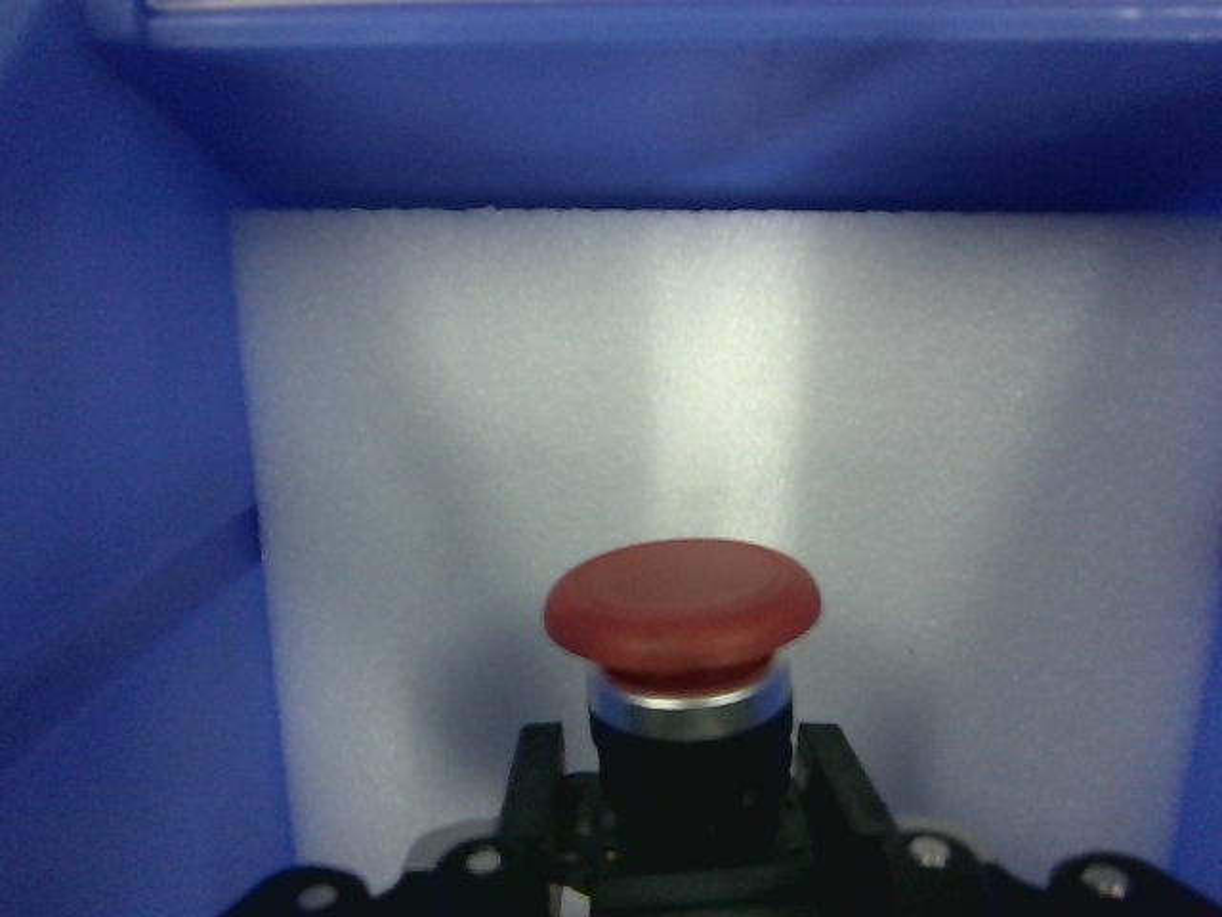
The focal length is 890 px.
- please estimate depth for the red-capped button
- It's roughly 13.3 centimetres from the lens.
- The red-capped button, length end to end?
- It measures roughly 4.2 centimetres.
